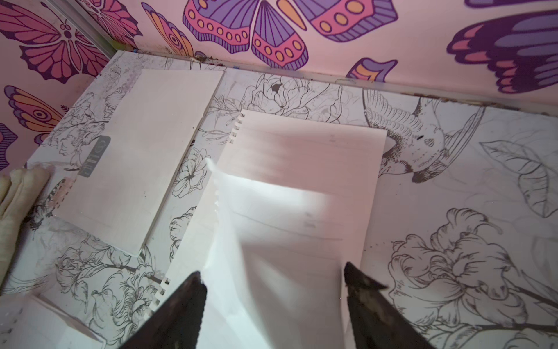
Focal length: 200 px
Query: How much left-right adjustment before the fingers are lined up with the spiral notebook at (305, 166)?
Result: About 1.3 inches right.
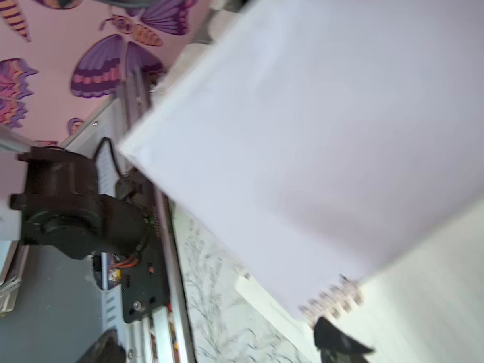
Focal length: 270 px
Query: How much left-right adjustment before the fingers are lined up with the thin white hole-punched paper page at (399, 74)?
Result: About 3.4 inches right.
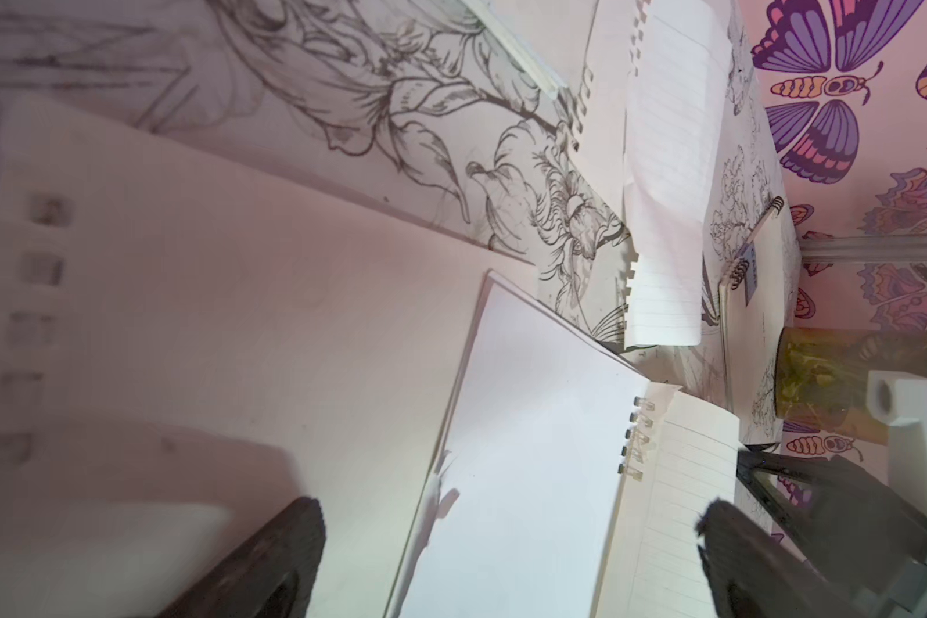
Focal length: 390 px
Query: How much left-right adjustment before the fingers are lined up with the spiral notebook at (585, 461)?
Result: About 1.5 inches right.
